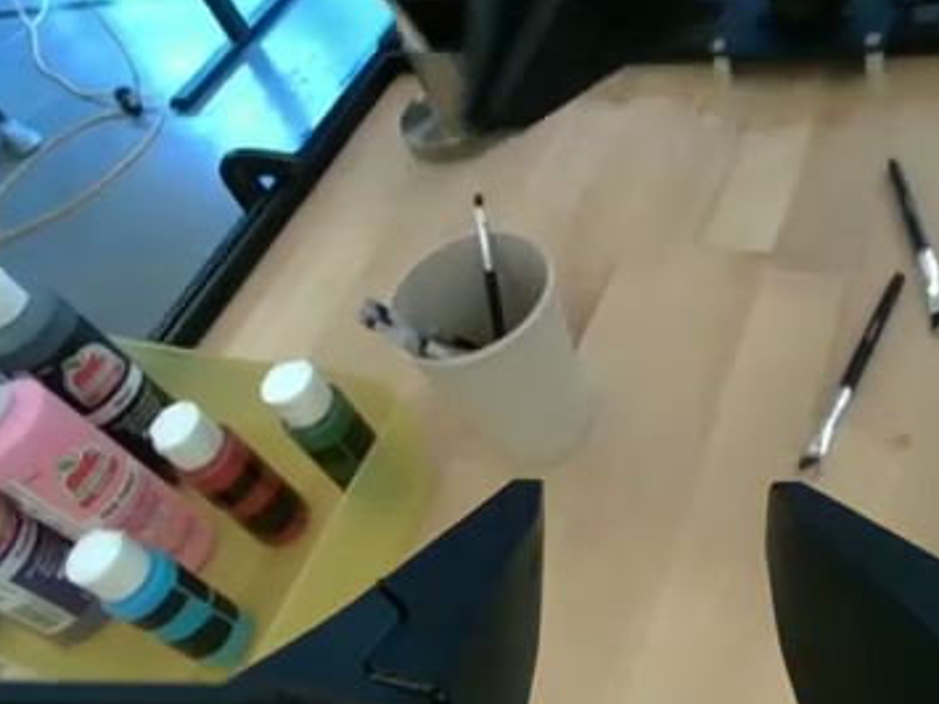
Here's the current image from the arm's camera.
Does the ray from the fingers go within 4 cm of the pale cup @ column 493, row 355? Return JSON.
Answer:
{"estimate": false}
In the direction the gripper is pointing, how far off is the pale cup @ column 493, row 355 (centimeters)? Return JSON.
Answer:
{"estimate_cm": 25.4}
